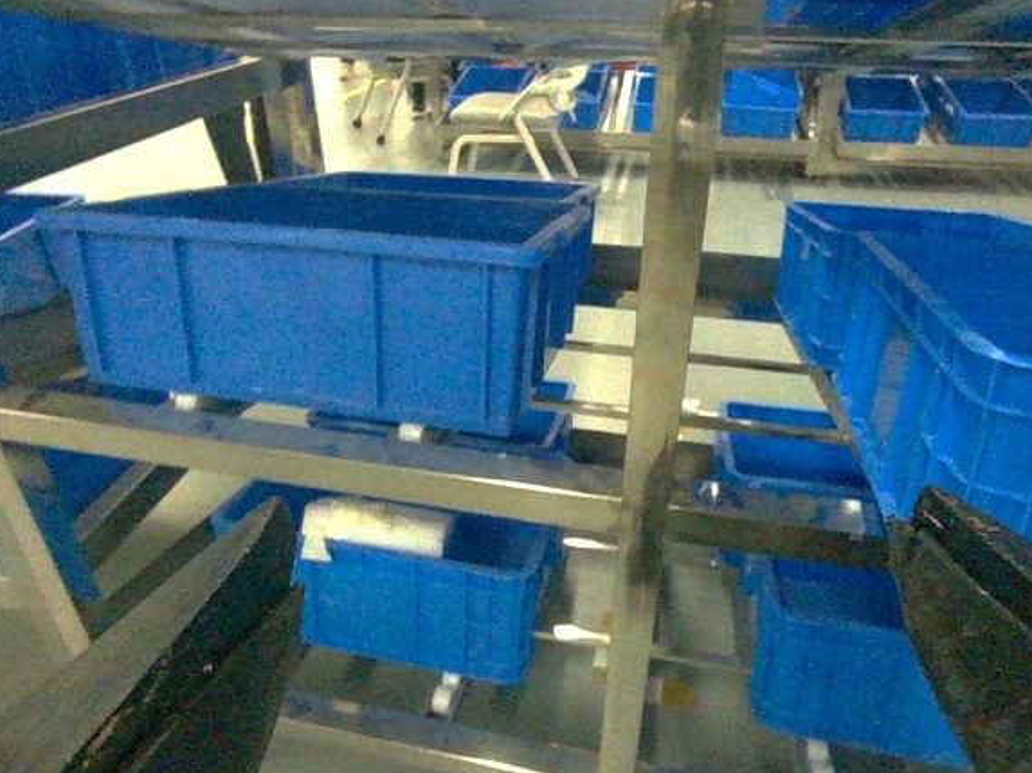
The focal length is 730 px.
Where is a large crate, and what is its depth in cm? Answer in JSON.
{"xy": [350, 303], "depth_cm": 62.0}
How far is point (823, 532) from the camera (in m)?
0.563
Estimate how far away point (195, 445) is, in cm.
64.6
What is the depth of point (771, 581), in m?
0.843
